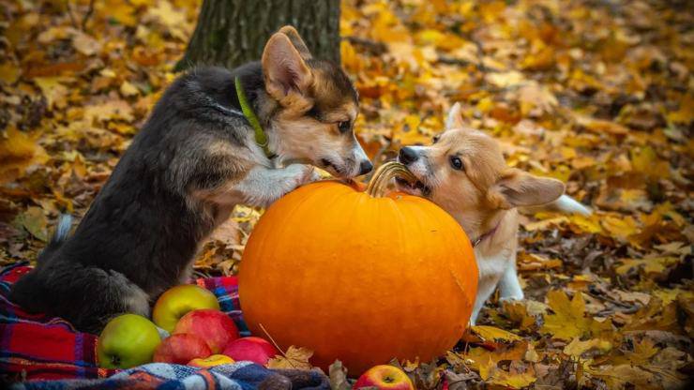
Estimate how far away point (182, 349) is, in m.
2.93
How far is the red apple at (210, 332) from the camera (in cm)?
311.3
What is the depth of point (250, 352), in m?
3.02
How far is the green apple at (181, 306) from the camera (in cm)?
337.3
